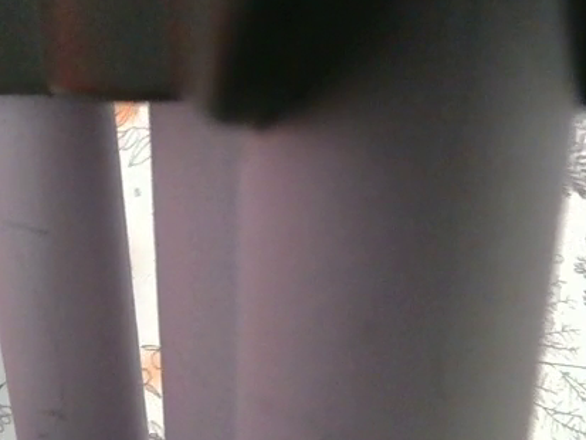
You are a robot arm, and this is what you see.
Length of the straight line joining the spot at (x=80, y=301) and the spot at (x=80, y=63), in millimeters?
28
Length of the straight line joining the spot at (x=512, y=60) and the spot at (x=24, y=135), in millimeters?
45
Length of the straight line joining the spot at (x=3, y=152) and the spot at (x=354, y=12), in millimeters?
39
Could you estimate how far the spot at (x=354, y=12) is from the camera, in millimeters?
41
From where this photo was taken, how far away is the spot at (x=512, y=60), in millimeters?
42
